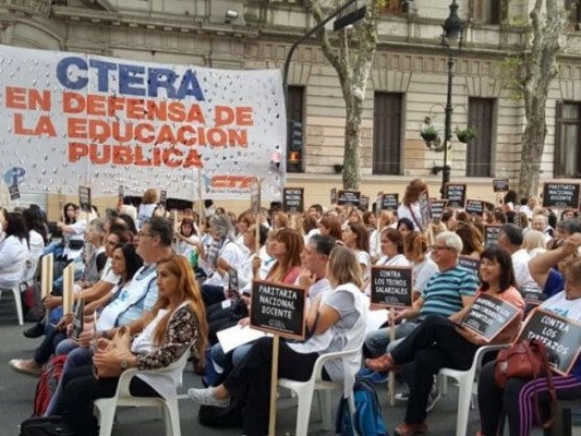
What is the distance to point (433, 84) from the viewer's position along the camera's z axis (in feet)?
97.1

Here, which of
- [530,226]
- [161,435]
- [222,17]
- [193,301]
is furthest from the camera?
[222,17]

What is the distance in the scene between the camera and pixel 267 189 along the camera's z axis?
1550 cm

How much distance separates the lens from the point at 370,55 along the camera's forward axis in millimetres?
22516

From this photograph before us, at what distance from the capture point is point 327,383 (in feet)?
18.7

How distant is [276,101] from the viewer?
15.0 metres

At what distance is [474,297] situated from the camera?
6.30m

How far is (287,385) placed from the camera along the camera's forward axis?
5.55 meters

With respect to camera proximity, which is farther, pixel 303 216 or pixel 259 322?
pixel 303 216

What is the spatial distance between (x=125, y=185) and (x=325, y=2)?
1666cm

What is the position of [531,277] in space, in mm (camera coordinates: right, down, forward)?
(2294, 566, 7554)

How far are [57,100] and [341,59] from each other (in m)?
12.5

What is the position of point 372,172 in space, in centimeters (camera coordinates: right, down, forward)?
(299, -165, 2890)

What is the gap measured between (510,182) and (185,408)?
25.8 m

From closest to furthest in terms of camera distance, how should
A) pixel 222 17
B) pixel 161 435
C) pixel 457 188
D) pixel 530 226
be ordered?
pixel 161 435, pixel 530 226, pixel 457 188, pixel 222 17

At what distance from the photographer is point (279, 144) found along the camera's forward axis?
15.0 m

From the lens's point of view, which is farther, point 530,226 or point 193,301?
point 530,226

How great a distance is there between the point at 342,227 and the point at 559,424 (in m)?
5.54

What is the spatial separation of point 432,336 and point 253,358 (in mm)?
1377

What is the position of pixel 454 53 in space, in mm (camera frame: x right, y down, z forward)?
(6112, -6134, 29614)

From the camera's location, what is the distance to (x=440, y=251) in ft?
21.9

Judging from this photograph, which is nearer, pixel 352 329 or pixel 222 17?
pixel 352 329

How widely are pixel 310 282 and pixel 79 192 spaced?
24.8ft
